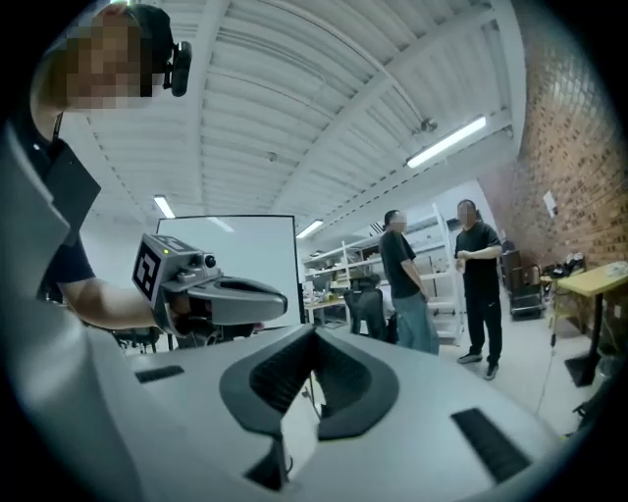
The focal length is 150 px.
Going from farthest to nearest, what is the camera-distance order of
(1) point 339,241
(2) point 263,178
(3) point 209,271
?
(1) point 339,241 → (2) point 263,178 → (3) point 209,271

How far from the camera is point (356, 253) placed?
12.152 feet

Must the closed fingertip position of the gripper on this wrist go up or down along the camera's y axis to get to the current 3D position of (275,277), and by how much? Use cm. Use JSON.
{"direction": "down", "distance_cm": 16.8}

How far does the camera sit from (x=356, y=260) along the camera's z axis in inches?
137.18

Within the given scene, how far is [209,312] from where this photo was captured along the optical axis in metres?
0.140

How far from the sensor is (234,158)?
5.918 feet

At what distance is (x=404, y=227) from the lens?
1348 millimetres

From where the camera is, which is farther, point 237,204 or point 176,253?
point 237,204

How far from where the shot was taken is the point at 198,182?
1919 millimetres

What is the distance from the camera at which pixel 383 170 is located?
7.660 ft

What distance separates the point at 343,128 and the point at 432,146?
43.13 inches

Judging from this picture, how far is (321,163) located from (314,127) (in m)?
0.639

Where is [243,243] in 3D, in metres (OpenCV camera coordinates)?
(-0.539, -0.040, 1.084)

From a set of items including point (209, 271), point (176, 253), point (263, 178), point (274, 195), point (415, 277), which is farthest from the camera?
point (274, 195)

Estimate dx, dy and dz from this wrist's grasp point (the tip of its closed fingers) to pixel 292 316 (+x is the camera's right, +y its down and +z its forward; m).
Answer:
(-0.146, 0.453, 0.939)

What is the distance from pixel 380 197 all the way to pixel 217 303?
368.3 centimetres

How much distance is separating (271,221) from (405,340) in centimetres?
169.3

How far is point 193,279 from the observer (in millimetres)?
148

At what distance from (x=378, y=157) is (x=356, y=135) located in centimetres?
59.8

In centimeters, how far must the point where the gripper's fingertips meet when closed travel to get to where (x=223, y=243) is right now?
116.1

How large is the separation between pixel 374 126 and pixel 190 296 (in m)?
2.329

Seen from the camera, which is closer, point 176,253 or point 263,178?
point 176,253

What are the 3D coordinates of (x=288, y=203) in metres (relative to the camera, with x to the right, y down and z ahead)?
(-0.547, -1.019, 3.216)

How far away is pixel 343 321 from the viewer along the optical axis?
9.976 feet

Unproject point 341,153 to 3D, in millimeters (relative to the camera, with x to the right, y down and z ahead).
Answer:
(428, -1429, 1970)

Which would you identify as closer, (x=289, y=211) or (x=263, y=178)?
(x=263, y=178)

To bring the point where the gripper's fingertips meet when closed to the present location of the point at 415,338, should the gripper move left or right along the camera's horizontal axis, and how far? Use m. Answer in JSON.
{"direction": "right", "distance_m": 0.934}
